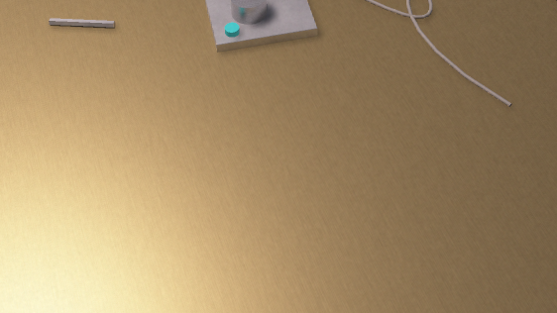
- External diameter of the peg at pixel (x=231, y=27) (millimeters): 16
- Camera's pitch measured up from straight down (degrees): 38
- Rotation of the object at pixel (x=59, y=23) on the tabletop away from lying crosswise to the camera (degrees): 5
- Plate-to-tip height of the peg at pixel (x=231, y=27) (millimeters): 7
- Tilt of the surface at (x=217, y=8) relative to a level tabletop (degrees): 0
